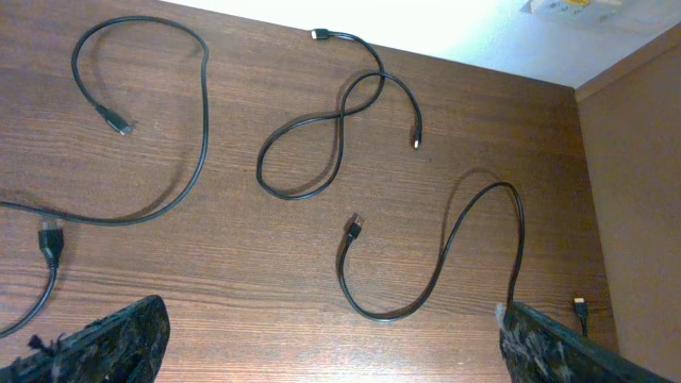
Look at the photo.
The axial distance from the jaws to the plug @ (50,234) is 251mm.
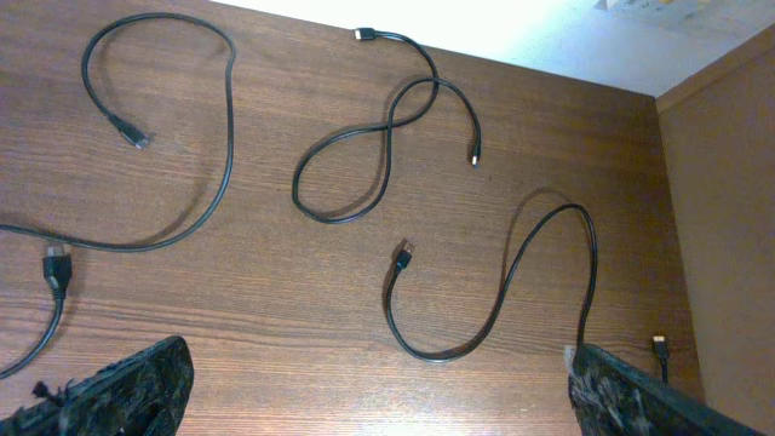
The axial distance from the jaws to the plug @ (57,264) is 250mm.
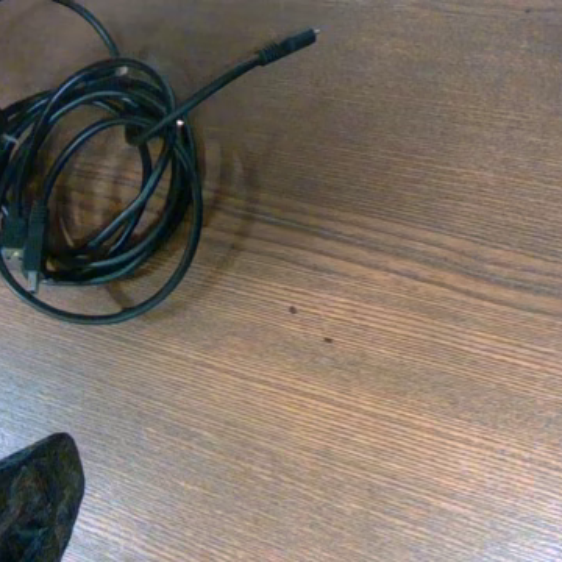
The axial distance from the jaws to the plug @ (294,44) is 257mm.
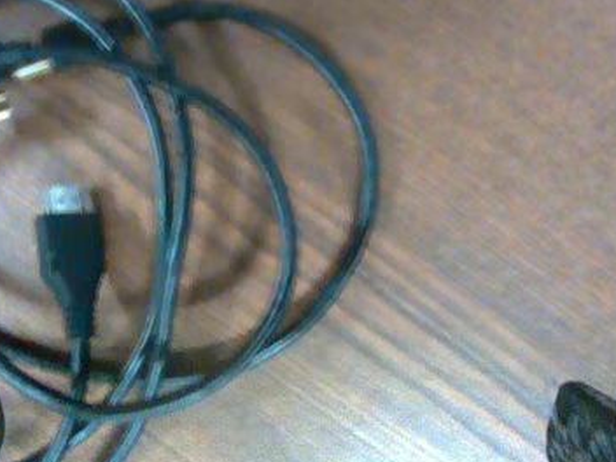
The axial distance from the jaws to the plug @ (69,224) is 97mm.
